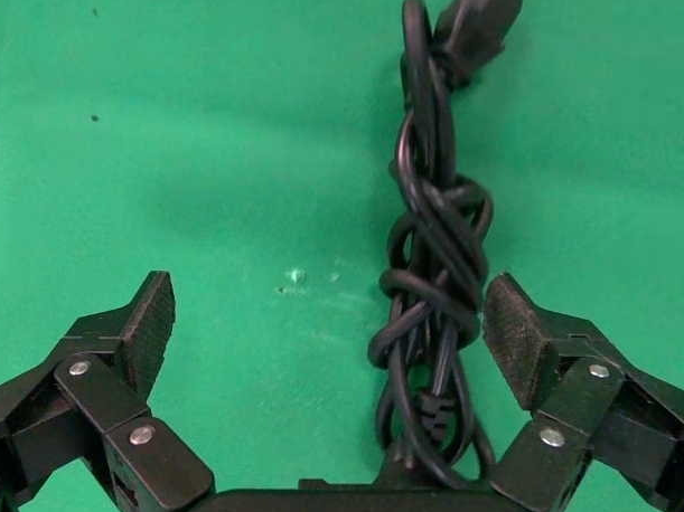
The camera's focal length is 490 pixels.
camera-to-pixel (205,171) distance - 0.201 m.
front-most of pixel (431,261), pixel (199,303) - Pixel (431,261).
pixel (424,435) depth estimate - 0.172 m.
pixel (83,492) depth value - 0.218 m.
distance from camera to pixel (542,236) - 0.203 m.
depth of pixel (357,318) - 0.207 m.
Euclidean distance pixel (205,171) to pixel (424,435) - 0.134 m.
